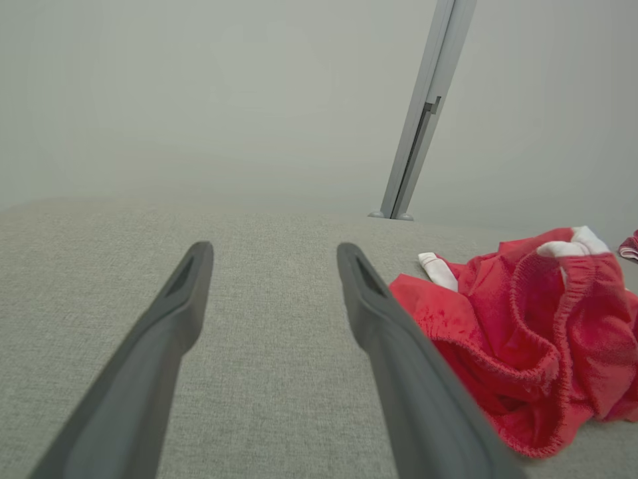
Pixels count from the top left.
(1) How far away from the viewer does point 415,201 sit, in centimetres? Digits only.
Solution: 78
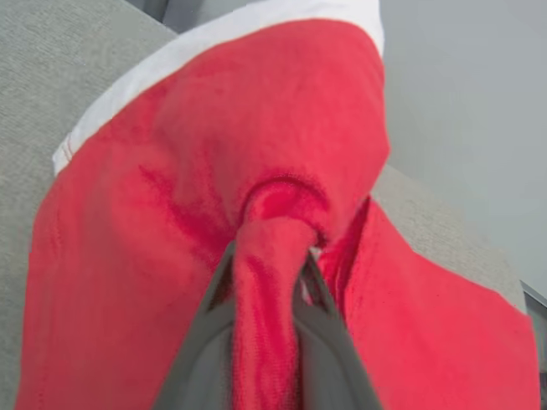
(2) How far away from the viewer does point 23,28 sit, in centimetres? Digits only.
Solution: 23
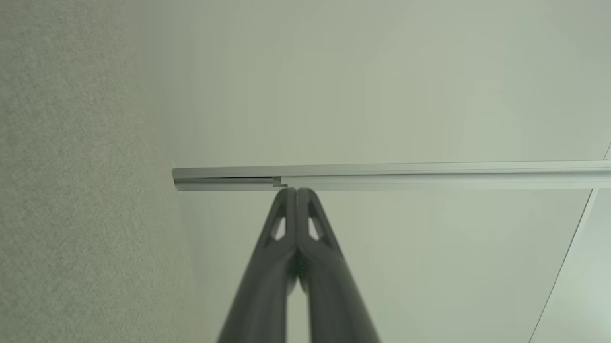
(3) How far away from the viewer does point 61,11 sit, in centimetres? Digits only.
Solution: 22
